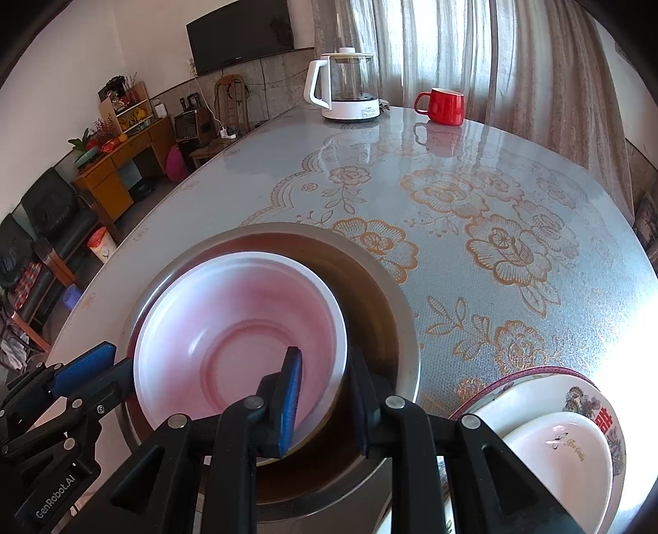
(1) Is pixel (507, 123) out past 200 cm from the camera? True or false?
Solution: False.
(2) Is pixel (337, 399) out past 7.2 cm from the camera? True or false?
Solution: True.
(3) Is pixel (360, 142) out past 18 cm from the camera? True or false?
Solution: True.
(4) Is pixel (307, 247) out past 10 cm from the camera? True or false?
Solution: True.
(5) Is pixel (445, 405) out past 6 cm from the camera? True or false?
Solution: True.
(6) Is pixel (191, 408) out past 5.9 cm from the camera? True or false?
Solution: True.
